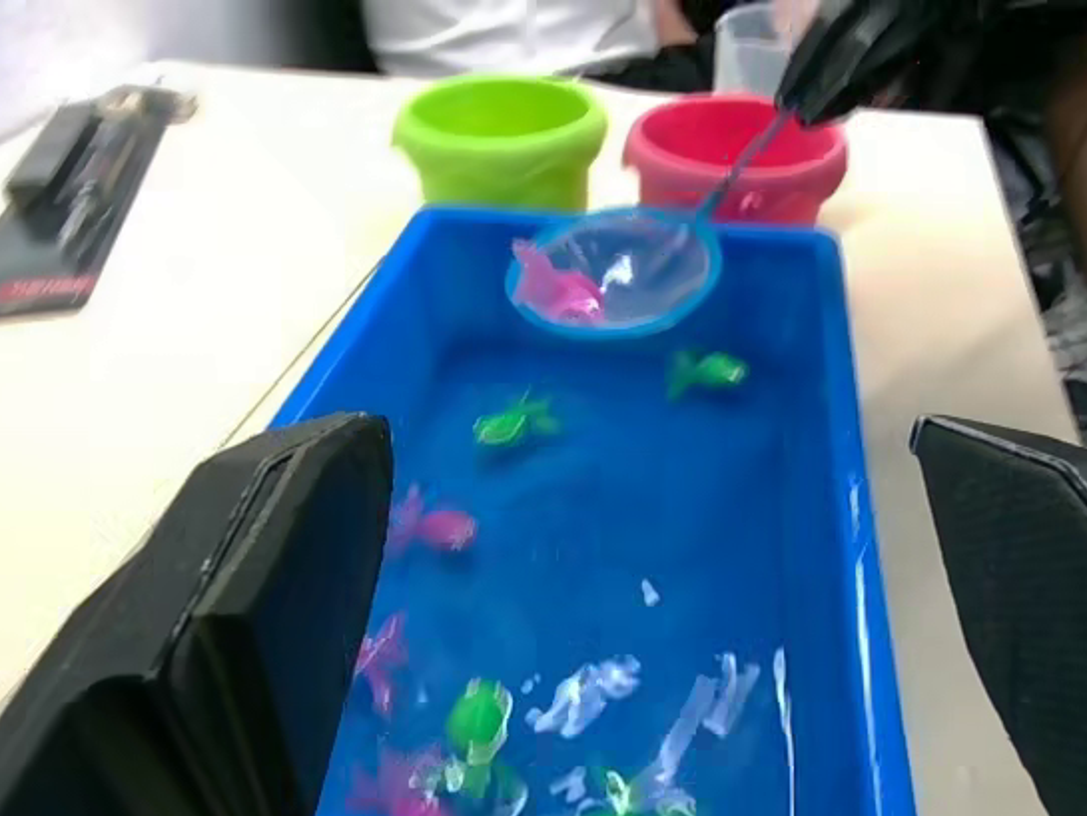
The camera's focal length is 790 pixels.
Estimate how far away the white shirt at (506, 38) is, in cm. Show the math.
Real size ≈ 33.9 cm
Edge pixels: (369, 38), (655, 38)
Size in pixels = 655 - 369 = 286 px
Depth = focal length * real size / size in pixels = 790 * 33.9 / 286 = 93.6 cm
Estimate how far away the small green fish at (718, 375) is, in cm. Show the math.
Real size ≈ 3.6 cm
Edge pixels: (669, 375), (746, 375)
Size in pixels = 746 - 669 = 77 px
Depth = focal length * real size / size in pixels = 790 * 3.6 / 77 = 36.9 cm
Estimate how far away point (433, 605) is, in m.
0.276
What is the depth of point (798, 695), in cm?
23.5
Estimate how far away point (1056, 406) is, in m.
0.382
